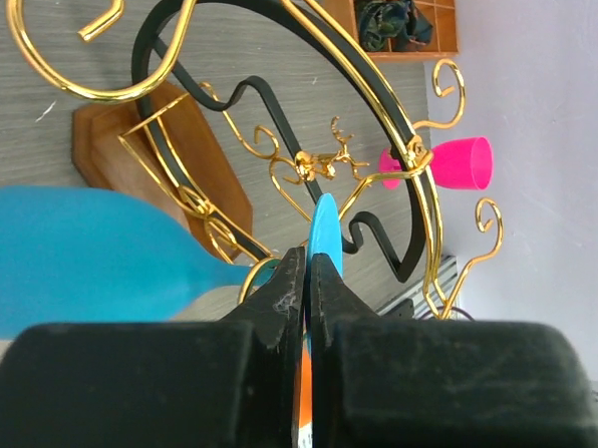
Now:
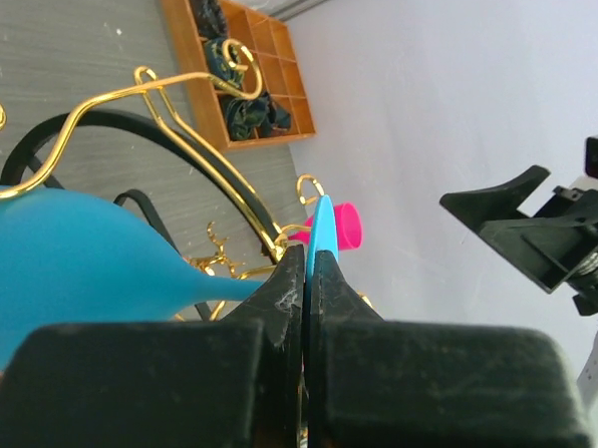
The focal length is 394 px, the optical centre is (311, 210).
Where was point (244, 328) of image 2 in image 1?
on the gripper
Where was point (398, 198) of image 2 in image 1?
[545, 141]
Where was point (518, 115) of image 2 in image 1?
out of view
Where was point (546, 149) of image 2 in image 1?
out of view
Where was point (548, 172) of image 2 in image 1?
out of view
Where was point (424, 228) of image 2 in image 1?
[571, 179]
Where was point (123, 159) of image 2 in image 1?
[249, 60]
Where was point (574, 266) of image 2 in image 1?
out of view
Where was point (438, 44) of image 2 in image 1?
out of view
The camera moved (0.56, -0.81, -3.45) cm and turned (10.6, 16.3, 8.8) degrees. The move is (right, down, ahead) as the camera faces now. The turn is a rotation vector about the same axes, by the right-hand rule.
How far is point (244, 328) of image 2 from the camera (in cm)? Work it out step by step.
In image 1: it moves with the camera, so can't triangulate
Depth ≈ 3.6 cm
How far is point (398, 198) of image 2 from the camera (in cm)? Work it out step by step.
In image 1: (545, 141)
Lens distortion: small
Without the rotation = (545, 141) rotated by (-10.6, -16.3, -8.8) degrees = (403, 196)
Parallax in x = 403 - 398 = 5 px, too small to triangulate
Depth ≈ 86.8 cm
